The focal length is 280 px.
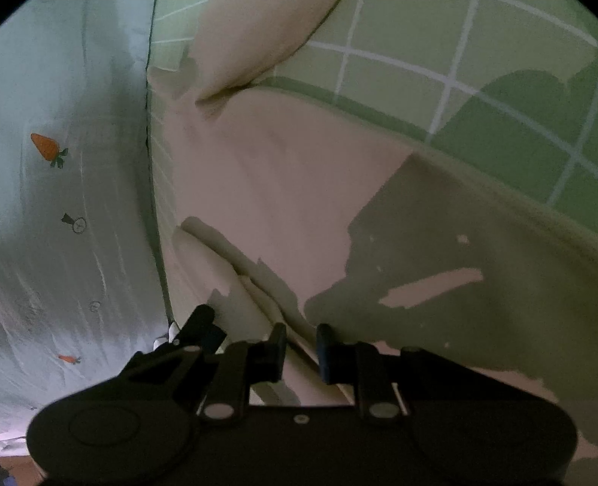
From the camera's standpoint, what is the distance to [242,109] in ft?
0.438

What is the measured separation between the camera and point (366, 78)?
0.307 ft

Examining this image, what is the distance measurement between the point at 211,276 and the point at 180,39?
0.246 m

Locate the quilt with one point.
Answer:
(52, 187)

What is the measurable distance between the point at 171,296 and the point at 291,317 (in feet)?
1.722

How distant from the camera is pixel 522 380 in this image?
7.0cm

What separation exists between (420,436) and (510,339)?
0.058 metres

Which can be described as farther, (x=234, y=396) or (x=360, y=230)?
(x=360, y=230)

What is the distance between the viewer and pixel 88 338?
46.8 cm

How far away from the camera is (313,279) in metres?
0.141

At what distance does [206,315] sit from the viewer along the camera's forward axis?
0.650 ft

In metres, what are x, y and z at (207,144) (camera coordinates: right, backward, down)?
(-0.071, -0.204, -0.078)

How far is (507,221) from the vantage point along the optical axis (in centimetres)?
6.5

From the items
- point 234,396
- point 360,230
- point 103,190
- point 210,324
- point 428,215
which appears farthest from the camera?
point 103,190

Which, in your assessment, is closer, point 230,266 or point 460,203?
point 460,203

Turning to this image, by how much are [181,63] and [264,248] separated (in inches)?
8.59

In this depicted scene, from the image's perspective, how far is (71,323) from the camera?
413 millimetres

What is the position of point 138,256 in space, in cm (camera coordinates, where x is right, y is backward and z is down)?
(-31.8, -49.7, 2.3)
